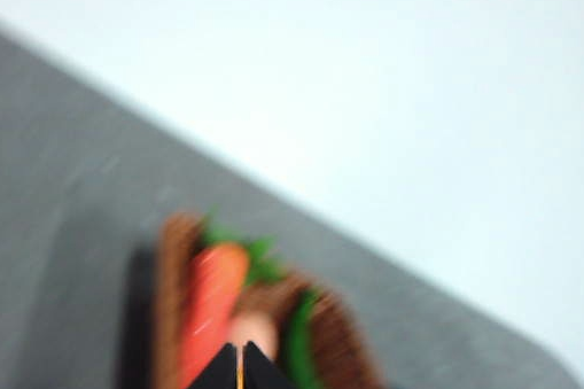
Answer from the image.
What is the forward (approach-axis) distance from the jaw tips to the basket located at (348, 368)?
25.3 centimeters.

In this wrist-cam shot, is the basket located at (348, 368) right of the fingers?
Yep.

